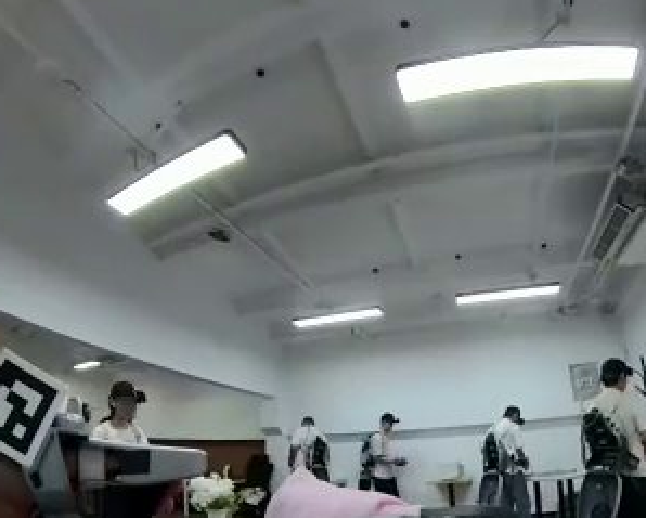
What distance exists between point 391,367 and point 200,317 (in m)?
3.12

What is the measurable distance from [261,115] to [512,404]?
4.84 metres

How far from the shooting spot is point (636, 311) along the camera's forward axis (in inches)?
126.98

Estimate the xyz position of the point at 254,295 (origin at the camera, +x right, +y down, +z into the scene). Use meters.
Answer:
(-1.114, 0.570, 5.496)

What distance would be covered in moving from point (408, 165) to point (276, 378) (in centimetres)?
458.4

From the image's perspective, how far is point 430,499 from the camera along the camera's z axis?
3.82 metres

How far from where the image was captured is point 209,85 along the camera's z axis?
2741 millimetres

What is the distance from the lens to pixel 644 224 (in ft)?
6.93

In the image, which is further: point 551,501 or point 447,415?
point 447,415

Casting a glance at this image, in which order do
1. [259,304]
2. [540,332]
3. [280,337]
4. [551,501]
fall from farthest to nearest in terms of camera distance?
[280,337] → [259,304] → [540,332] → [551,501]

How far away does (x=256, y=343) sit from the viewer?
5.88m

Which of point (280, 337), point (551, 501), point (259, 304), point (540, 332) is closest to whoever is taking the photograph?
point (551, 501)

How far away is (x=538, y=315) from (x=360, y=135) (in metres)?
3.97

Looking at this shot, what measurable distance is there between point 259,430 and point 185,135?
5.25 meters

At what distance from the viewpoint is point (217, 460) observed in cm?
501.8

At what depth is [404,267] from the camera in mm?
4467

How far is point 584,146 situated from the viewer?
7.927 feet

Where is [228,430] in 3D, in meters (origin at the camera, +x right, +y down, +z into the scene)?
(-1.862, 2.961, 5.536)

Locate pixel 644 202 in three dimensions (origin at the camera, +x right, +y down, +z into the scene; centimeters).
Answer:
(268.9, -71.7, 205.9)

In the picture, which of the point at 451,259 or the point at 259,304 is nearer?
the point at 451,259

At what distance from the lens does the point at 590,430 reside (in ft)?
5.04

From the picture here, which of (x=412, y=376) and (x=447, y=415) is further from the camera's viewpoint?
(x=412, y=376)

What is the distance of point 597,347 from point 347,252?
13.491ft
